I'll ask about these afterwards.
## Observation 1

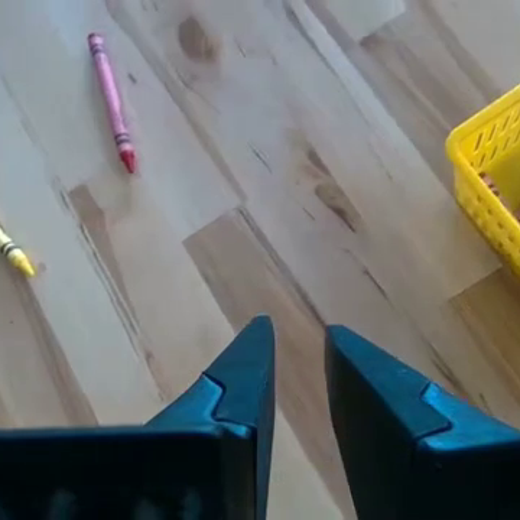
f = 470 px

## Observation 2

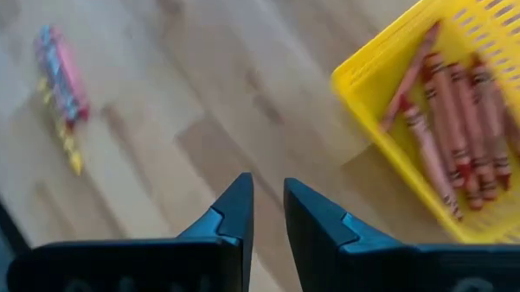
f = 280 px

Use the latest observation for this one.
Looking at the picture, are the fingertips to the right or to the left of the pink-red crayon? Left.
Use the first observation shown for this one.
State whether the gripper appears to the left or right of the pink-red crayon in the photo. Right.
